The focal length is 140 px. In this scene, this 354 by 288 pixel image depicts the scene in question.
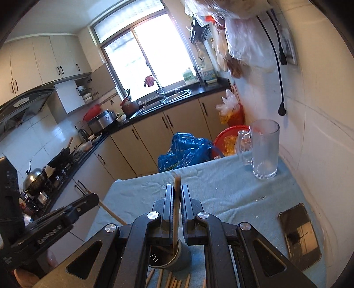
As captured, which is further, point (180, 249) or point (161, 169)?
point (161, 169)

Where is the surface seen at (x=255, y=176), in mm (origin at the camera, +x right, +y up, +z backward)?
(237, -70, -345)

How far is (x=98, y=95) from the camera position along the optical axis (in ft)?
5.698

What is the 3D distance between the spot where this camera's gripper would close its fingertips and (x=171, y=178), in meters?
0.364

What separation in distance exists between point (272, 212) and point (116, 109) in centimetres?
211.7

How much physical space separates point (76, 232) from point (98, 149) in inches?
34.56

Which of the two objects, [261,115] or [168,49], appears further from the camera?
[168,49]

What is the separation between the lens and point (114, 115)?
168.0cm

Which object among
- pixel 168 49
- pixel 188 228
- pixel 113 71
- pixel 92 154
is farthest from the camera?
pixel 113 71

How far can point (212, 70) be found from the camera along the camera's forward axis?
4.408 feet

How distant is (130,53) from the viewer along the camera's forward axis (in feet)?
4.914

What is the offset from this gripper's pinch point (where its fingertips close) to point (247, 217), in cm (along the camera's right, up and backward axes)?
(17.1, -11.7, -13.2)

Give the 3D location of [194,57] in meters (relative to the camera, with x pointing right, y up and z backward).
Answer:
(0.253, 1.187, -1.371)

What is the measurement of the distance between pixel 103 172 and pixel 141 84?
1314 millimetres

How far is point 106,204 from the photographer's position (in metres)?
0.500

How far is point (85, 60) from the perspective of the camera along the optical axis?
4.485ft

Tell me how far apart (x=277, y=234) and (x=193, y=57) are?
72.24 inches

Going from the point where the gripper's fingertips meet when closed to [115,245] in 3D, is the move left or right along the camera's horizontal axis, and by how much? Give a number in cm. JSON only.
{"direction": "left", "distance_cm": 3.2}

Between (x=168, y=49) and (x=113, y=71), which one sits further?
(x=113, y=71)

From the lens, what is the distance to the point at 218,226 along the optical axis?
6.4cm

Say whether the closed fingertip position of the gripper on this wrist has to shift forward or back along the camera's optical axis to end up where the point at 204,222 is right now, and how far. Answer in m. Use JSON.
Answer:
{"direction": "back", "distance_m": 0.060}

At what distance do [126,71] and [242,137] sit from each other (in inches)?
77.74

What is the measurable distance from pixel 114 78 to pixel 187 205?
215.6cm

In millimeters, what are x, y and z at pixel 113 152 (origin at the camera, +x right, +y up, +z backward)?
(-729, 14, -1519)

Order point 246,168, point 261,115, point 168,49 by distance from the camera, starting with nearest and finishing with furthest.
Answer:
point 246,168 → point 261,115 → point 168,49

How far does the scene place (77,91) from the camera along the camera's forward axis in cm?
132.2

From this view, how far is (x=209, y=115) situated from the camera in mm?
1273
